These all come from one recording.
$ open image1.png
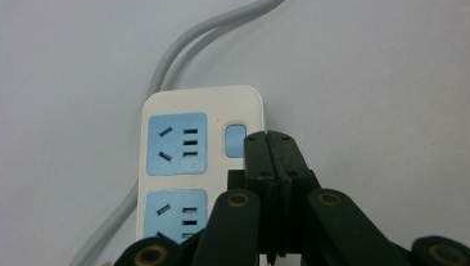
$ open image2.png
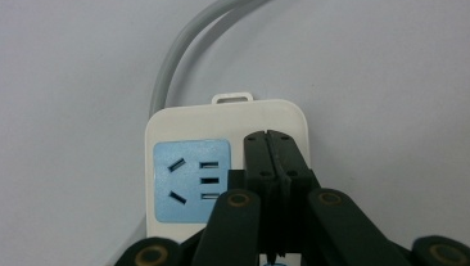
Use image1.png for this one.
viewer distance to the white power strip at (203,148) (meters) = 0.154
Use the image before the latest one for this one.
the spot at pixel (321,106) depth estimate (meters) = 0.180
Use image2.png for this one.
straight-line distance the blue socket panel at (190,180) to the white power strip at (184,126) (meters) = 0.023
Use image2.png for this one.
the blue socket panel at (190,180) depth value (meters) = 0.118
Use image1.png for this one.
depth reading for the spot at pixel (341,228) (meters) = 0.060
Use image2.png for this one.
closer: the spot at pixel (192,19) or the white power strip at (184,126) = white power strip at (184,126)
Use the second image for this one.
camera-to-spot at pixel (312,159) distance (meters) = 0.137
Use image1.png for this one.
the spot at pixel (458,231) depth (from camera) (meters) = 0.150
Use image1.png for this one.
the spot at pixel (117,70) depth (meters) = 0.211
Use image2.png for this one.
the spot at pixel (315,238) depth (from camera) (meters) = 0.067
